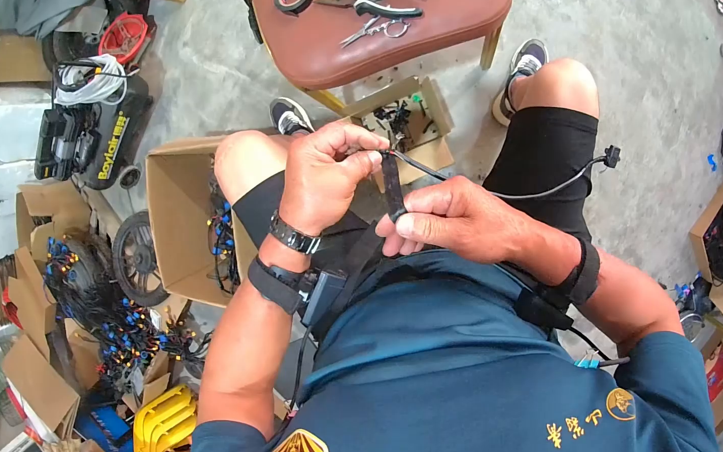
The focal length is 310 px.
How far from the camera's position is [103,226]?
1.130m

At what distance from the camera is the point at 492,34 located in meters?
0.542

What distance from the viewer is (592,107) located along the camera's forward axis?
0.961ft

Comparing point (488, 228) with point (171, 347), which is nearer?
point (488, 228)

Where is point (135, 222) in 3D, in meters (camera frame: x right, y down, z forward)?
(-0.943, 0.001, 1.047)

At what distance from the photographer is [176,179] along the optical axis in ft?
2.692

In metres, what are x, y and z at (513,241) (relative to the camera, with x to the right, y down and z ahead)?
(0.132, 0.015, 0.248)

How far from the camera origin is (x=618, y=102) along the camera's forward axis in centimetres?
64.9

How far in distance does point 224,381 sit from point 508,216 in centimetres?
32.6

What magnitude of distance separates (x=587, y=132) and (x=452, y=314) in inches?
11.67

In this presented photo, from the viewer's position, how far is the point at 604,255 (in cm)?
24.3

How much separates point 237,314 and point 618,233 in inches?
41.01

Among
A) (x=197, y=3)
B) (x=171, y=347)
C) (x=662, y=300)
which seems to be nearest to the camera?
(x=662, y=300)

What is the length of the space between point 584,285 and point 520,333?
79 millimetres

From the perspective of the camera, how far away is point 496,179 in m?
0.437

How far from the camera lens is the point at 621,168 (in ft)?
2.284

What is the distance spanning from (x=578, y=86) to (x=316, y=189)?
33.6 cm

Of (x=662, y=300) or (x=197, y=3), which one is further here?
(x=197, y=3)

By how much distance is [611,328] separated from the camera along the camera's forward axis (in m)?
0.239

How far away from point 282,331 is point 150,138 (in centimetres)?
120.7

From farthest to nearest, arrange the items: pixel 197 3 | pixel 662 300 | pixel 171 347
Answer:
pixel 171 347 > pixel 197 3 > pixel 662 300

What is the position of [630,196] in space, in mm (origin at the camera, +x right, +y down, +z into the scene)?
(836, -79, 701)
